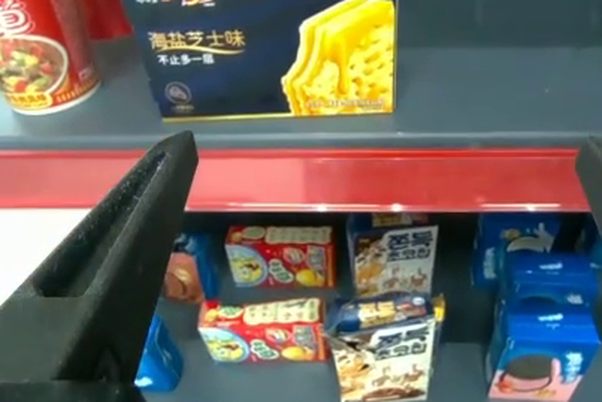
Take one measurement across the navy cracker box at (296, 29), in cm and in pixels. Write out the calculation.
True size: about 15.6 cm
Edges: (135, 37), (394, 25)
Apparent size = sqrt((394 - 135)^2 + (37 - 25)^2) = 259 px
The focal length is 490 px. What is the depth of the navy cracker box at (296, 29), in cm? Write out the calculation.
Depth = focal length * true size / apparent size = 490 * 15.6 / 259 = 29.5 cm
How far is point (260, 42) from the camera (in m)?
0.30
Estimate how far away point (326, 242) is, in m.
0.66
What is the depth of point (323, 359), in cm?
62.1
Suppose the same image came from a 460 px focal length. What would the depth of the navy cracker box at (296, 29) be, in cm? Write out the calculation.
Depth = focal length * true size / apparent size = 460 * 15.6 / 259 = 27.7 cm
